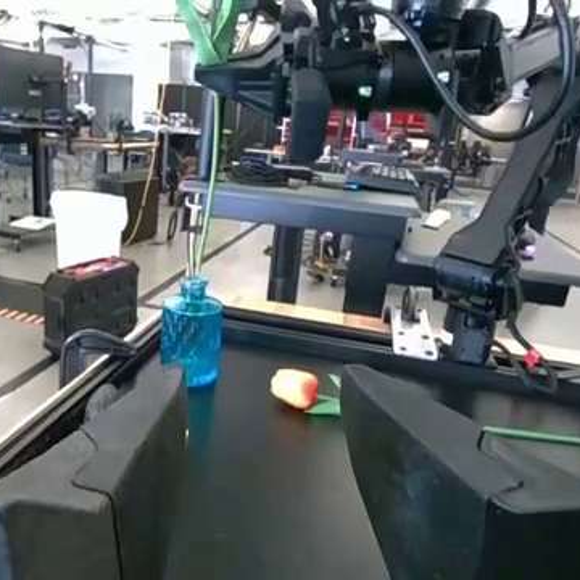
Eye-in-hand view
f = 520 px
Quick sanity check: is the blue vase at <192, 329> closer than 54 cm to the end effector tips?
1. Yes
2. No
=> 1. Yes
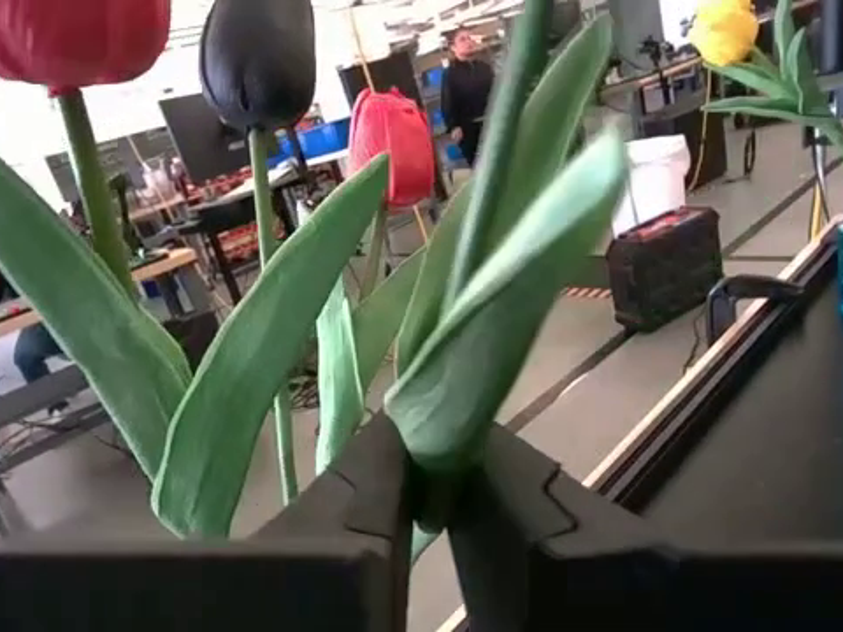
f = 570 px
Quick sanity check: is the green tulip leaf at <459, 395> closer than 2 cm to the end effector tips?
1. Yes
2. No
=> 2. No
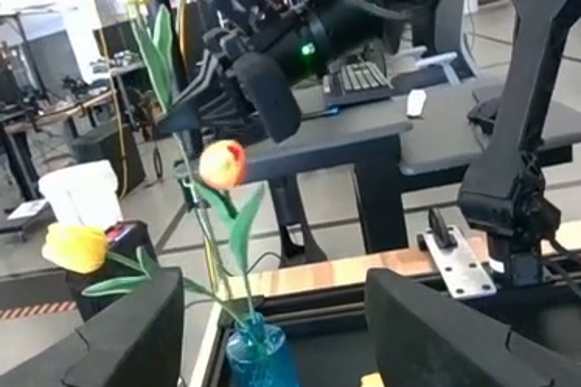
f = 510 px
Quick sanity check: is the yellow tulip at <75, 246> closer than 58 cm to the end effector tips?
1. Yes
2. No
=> 1. Yes
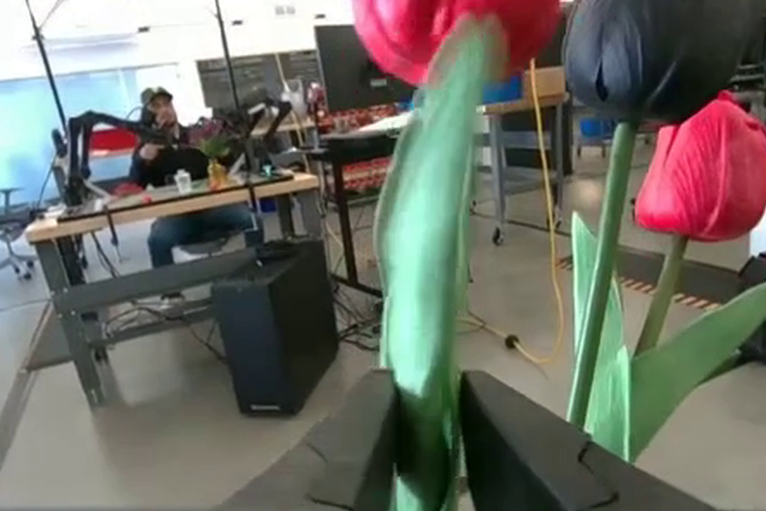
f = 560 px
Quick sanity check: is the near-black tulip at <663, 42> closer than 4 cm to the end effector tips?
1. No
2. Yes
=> 1. No
